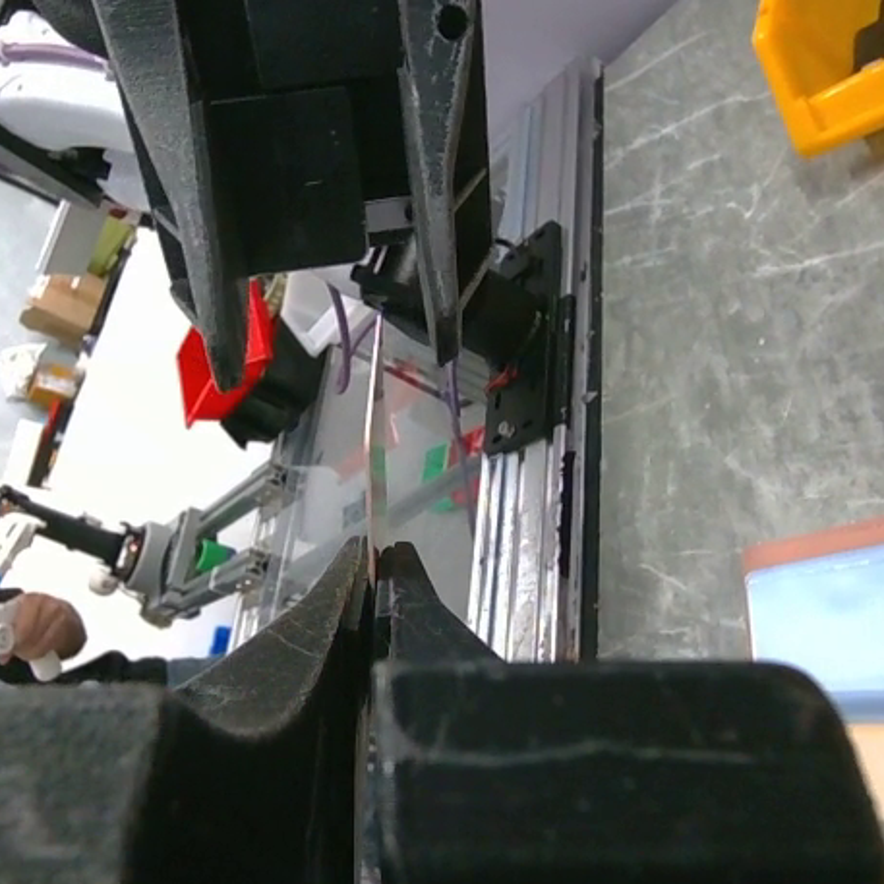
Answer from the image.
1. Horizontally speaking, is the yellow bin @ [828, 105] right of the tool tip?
Yes
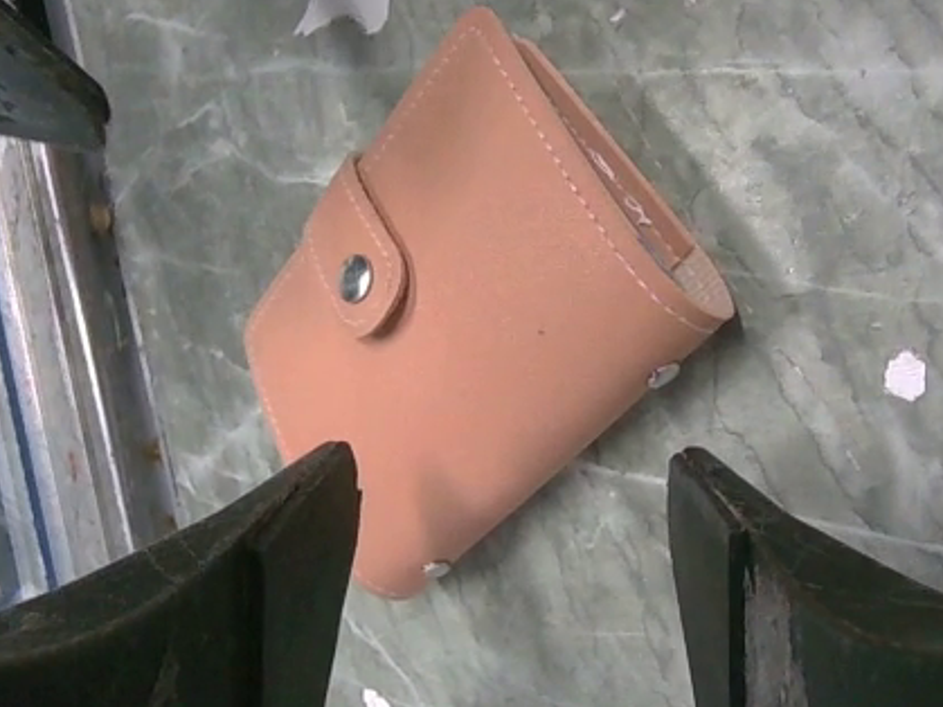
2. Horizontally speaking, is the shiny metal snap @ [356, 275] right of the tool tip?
No
